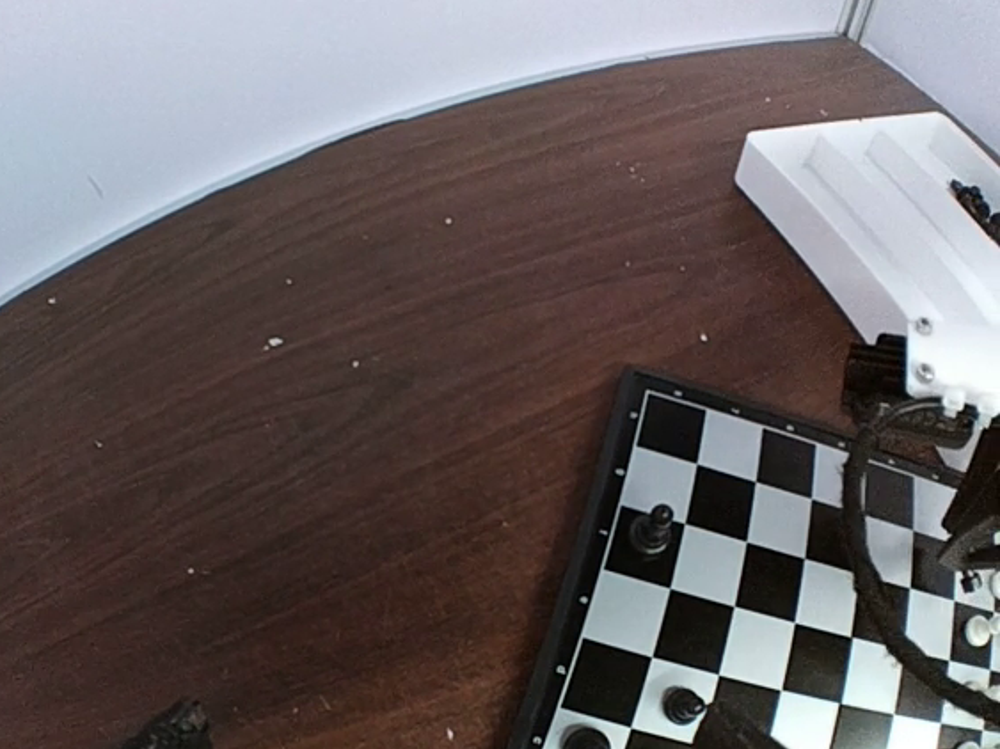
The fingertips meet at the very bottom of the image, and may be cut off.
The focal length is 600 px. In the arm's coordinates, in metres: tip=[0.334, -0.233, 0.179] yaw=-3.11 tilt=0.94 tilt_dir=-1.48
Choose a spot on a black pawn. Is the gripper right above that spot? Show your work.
Black pawn: at (583, 748)
Spot straight below the gripper: (485, 742)
Offset right in the picture ≈ 0.040 m
Offset up in the picture ≈ -0.004 m
Picture right, in the arm's axes = (cos(yaw), sin(yaw)) = (cos(-3.11), sin(-3.11)) = (-1.000, -0.032)
Picture up, in the arm's axes = (-sin(yaw), cos(yaw)) = (0.032, -1.000)
Move = offset right * picture right + offset up * picture up = 0.040 * (-1.000, -0.032) + (-0.004) * (0.032, -1.000) = (-0.040, 0.003) m
New position = tip + move = (0.334, -0.233) + (-0.040, 0.003) = (0.294, -0.230) m
Distance to move = sqrt((-0.040)^2 + 0.003^2) = 0.040 m
Lined up (within 0.02 m)? 0.040 >= 0.02, so no
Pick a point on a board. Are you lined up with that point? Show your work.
Board: at (745, 614)
Spot straight below the gripper: (485, 742)
Offset right in the picture ≈ 0.118 m
Offset up in the picture ≈ 0.046 m
Picture right, in the arm's axes = (cos(yaw), sin(yaw)) = (cos(-3.11), sin(-3.11)) = (-1.000, -0.032)
Picture up, in the arm's axes = (-sin(yaw), cos(yaw)) = (0.032, -1.000)
Move = offset right * picture right + offset up * picture up = 0.118 * (-1.000, -0.032) + 0.046 * (0.032, -1.000) = (-0.117, -0.050) m
New position = tip + move = (0.334, -0.233) + (-0.117, -0.050) = (0.217, -0.283) m
Distance to move = sqrt((-0.117)^2 + (-0.050)^2) = 0.127 m
Lined up (within 0.02 m)? 0.127 >= 0.02, so no
